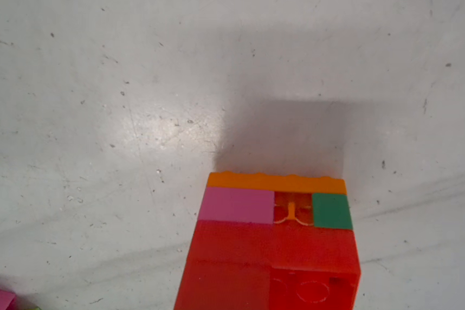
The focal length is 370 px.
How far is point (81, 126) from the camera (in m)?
0.174
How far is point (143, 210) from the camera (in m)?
0.199
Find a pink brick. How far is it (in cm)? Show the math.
Pixel: (231, 204)
Edges: (202, 203), (272, 207)
Size in the image = sqrt((272 - 202)^2 + (207 - 203)^2) = 70 px
Real size ≈ 3.1 cm
Depth = focal length * real size / size in the image = 370 * 3.1 / 70 = 16.4 cm
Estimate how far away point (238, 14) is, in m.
0.140
